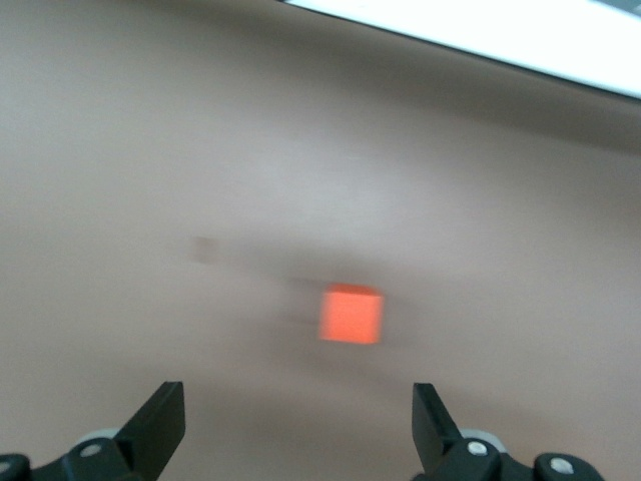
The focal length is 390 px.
Distance from the fingertips to the orange cube: 8.9in.
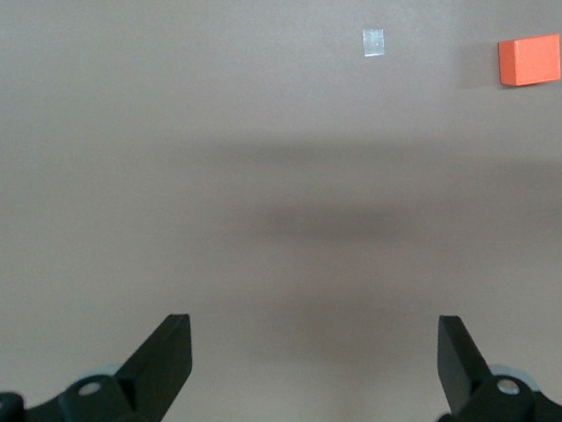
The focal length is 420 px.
Distance from the fingertips to the orange cube: 15.7in.
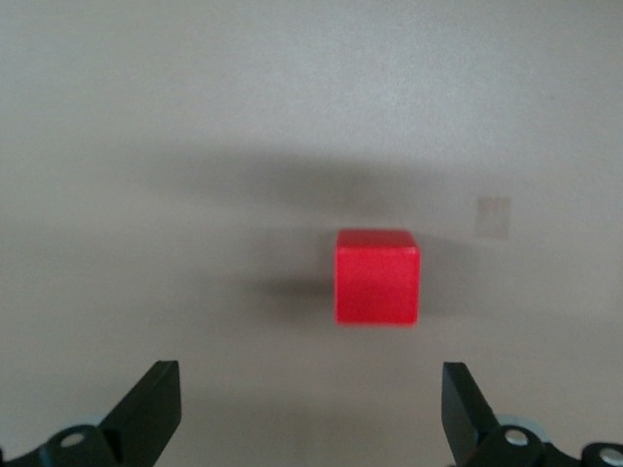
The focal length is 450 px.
Distance from the fingertips to the red block at (376, 261): 4.1in.
